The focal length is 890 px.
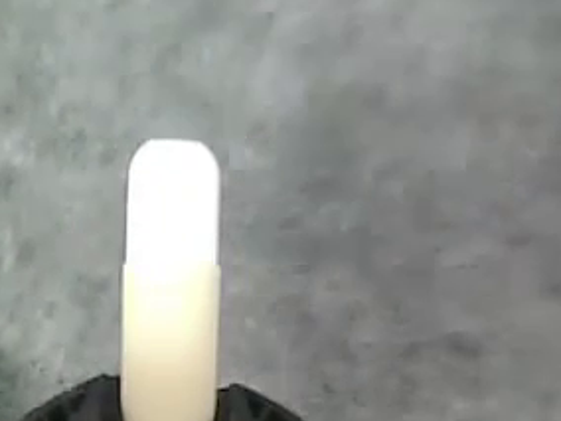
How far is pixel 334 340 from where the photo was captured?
0.187m

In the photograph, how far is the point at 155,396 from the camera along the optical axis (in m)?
0.121

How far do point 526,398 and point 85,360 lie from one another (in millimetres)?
97

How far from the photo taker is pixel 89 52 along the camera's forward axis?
172mm

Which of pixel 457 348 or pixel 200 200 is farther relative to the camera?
pixel 457 348

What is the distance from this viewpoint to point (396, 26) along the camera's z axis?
0.186 metres

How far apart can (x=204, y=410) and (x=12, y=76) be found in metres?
0.081

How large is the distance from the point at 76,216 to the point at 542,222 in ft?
0.326

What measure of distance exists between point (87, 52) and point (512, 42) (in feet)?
0.288

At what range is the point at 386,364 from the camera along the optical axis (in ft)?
0.623

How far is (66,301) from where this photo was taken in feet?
0.570

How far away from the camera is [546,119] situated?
19.5cm

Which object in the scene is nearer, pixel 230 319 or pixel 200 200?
pixel 200 200

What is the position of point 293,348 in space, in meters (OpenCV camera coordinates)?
(0.003, 0.029, 0.185)

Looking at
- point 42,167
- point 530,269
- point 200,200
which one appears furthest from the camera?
point 530,269

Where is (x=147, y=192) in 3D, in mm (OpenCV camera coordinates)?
(-18, -2, 120)

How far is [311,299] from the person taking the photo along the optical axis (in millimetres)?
185

